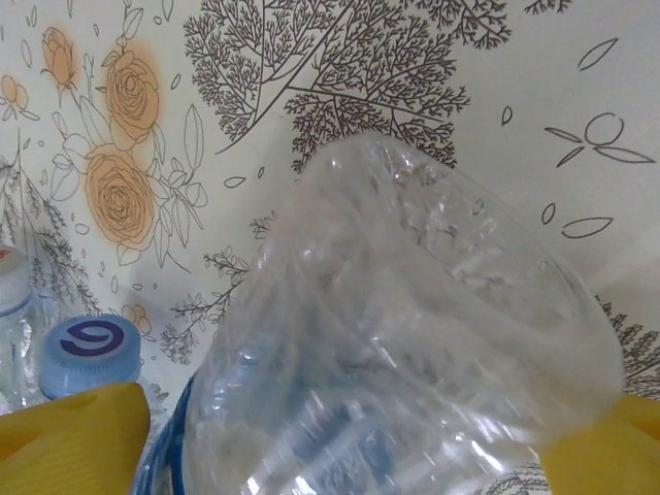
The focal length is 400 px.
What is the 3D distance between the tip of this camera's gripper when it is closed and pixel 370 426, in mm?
12

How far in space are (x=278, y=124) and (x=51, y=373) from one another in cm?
11.0

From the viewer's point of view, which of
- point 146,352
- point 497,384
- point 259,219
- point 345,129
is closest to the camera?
point 497,384

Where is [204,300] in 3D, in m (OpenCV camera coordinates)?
(-0.048, 0.020, 0.151)

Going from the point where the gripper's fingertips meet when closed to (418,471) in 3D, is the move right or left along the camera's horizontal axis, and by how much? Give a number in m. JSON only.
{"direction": "right", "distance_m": 0.020}

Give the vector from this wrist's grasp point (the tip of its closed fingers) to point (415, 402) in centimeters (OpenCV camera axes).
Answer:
(1.8, 0.1, 0.1)

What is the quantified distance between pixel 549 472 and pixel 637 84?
83 mm

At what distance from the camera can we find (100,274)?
176 millimetres

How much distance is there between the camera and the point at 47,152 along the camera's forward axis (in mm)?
169

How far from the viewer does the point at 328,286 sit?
106 millimetres

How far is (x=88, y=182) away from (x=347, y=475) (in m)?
0.147

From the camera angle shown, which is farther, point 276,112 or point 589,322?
point 276,112

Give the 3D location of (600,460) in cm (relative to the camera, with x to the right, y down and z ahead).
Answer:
(4.7, 3.7, 7.0)

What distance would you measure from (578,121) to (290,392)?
0.296 ft

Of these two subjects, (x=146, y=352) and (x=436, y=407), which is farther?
(x=146, y=352)

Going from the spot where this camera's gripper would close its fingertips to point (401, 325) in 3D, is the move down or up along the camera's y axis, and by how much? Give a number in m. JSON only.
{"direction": "up", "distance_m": 0.017}

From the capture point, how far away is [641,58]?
78 millimetres

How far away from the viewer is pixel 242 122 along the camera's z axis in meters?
0.122

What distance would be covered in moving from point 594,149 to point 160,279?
0.488ft

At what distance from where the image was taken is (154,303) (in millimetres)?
165

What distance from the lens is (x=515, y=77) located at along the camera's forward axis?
0.088 m

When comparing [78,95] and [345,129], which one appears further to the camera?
[78,95]

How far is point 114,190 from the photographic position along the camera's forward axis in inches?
6.16

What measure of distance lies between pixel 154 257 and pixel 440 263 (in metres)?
0.113

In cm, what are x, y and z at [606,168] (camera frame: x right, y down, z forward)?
(5.8, -1.7, 8.5)

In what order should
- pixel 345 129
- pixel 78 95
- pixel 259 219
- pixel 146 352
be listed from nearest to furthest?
pixel 345 129 < pixel 259 219 < pixel 78 95 < pixel 146 352

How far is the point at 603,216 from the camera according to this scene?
87 millimetres
